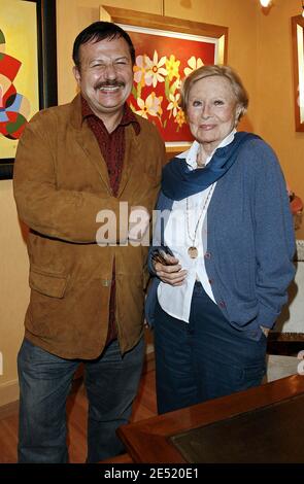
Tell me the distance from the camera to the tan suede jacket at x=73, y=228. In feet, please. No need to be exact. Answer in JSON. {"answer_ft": 7}
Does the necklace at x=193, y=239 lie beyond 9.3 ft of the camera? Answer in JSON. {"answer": false}
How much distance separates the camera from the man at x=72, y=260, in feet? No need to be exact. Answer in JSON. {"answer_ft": 7}
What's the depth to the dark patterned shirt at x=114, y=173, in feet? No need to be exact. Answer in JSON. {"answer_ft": 7}
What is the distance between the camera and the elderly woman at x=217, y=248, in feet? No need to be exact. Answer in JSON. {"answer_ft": 7}
